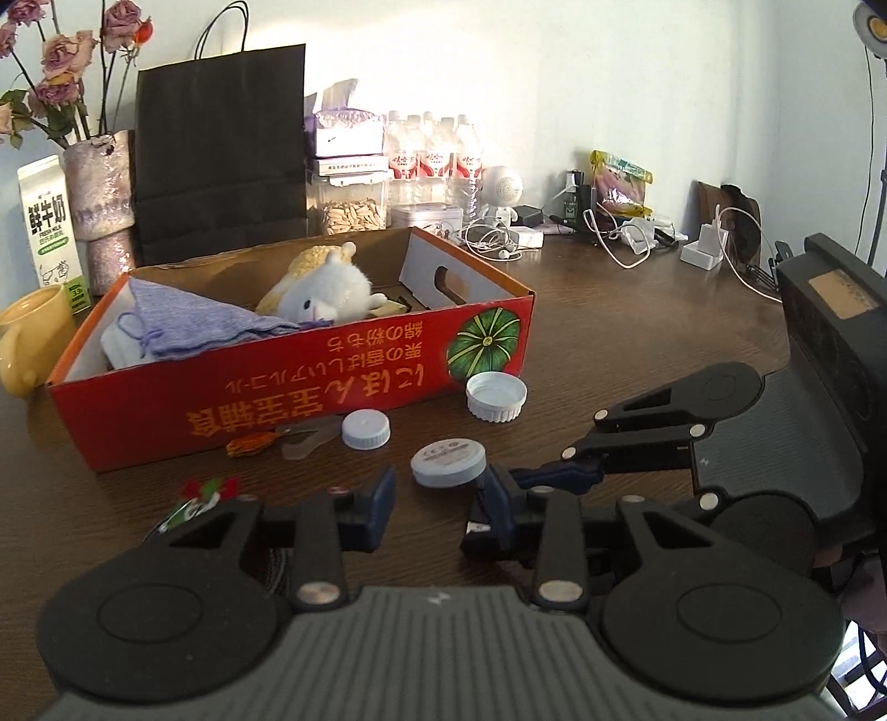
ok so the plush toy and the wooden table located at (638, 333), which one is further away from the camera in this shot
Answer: wooden table
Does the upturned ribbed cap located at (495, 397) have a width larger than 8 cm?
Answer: No
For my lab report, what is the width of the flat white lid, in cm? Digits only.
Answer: 4.1
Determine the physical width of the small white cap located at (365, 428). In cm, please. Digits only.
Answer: 3.0
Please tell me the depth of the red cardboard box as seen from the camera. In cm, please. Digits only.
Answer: 23.8
